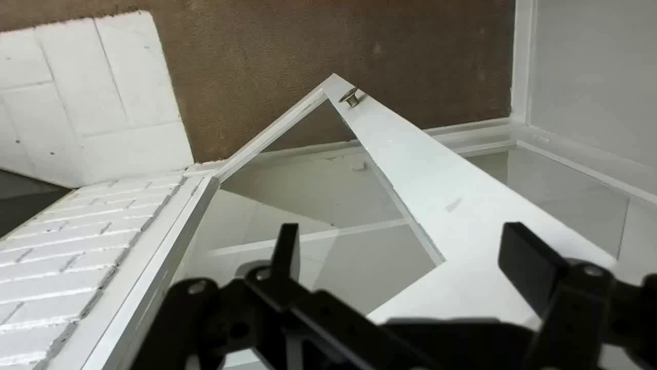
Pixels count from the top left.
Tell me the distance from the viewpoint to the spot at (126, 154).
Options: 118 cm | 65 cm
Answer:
118 cm
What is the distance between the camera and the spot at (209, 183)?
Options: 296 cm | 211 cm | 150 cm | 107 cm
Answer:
107 cm
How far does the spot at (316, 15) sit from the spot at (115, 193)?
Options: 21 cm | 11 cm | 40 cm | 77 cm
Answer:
77 cm
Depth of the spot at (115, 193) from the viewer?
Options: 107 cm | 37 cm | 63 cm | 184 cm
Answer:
107 cm
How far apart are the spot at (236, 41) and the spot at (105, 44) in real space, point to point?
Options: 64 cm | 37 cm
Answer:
37 cm
